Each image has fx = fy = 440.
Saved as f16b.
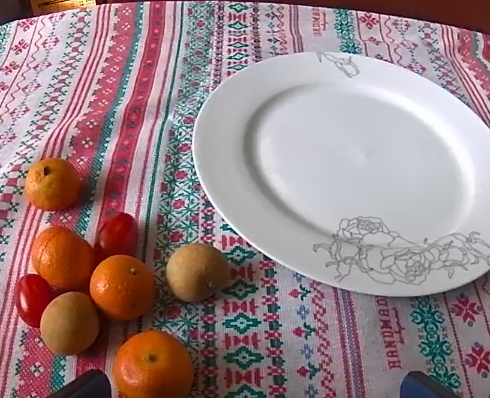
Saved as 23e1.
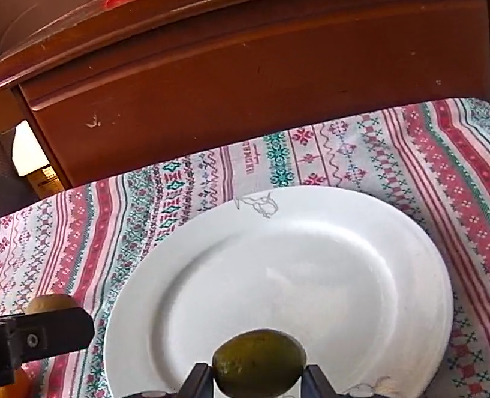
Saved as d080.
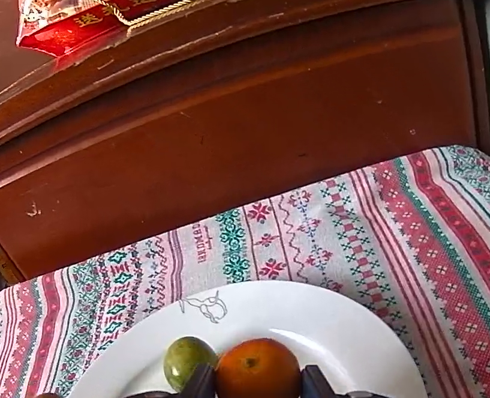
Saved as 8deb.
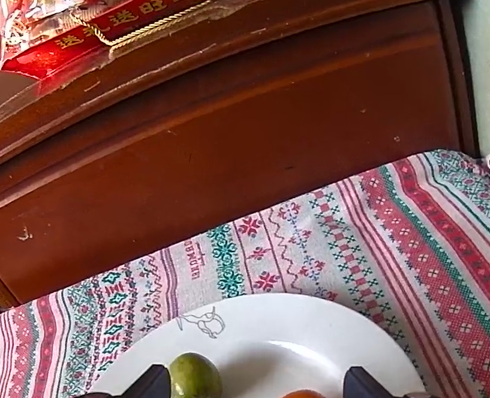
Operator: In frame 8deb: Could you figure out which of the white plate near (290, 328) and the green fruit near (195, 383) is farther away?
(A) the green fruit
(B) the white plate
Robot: (B)
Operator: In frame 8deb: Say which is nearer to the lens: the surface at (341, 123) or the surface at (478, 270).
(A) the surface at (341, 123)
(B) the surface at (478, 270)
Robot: (B)
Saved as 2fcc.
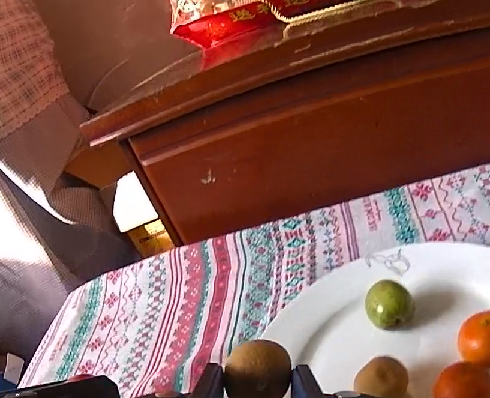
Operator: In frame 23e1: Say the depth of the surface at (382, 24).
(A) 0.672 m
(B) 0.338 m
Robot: (B)
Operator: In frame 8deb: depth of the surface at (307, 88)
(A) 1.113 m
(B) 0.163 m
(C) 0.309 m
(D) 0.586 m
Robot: (C)
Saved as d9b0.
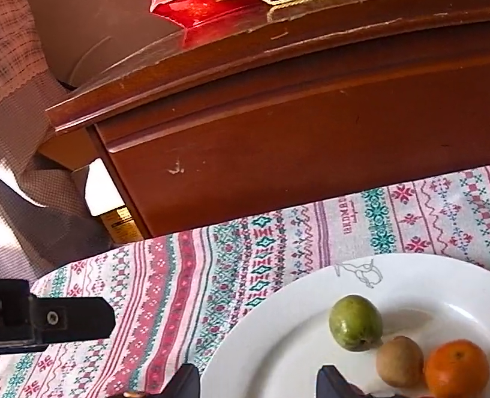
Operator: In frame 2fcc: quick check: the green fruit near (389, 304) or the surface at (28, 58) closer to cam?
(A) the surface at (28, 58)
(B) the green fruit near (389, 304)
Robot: (B)
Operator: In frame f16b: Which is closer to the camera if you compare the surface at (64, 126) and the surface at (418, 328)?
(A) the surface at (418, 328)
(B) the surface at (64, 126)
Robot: (A)
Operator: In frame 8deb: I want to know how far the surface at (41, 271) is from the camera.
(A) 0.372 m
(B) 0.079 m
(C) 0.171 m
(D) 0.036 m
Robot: (A)
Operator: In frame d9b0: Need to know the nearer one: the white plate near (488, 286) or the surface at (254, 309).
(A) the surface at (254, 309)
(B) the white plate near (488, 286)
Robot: (B)
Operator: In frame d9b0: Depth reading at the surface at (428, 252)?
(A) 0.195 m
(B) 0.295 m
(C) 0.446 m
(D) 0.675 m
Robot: (B)
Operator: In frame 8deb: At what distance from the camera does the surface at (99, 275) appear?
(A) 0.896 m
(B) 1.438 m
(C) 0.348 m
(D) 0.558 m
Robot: (C)
